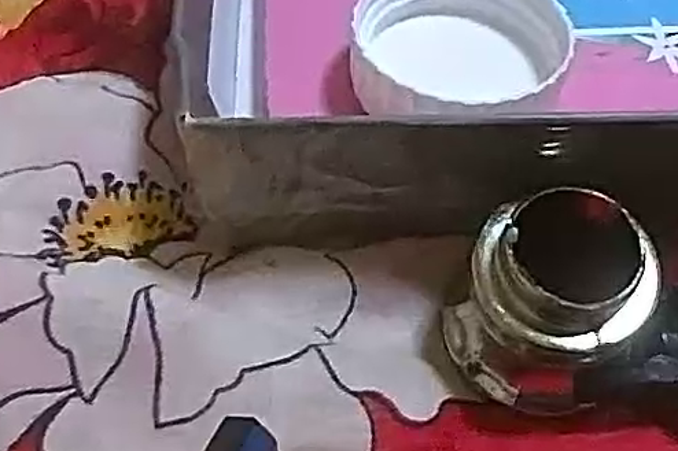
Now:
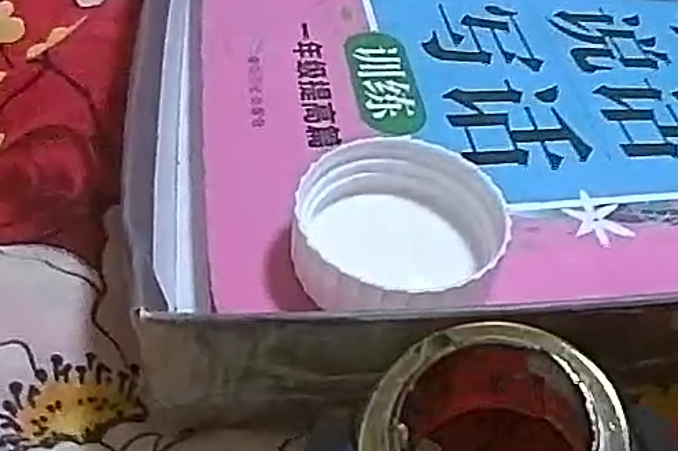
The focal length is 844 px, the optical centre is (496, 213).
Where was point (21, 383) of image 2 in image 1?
[70, 199]
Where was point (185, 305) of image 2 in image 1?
[239, 116]
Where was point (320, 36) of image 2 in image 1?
out of view
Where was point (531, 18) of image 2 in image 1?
out of view
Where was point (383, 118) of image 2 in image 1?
out of view
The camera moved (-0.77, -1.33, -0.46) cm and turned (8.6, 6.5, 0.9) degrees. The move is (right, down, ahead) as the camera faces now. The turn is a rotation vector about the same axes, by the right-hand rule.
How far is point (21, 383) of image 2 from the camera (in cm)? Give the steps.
Same point in image 1: (70, 199)
Lens distortion: too large to triangulate
Depth by eye ≈ 15.0 cm
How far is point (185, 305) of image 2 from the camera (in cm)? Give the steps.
Same point in image 1: (239, 116)
Lens distortion: too large to triangulate
Depth by eye ≈ 17.4 cm
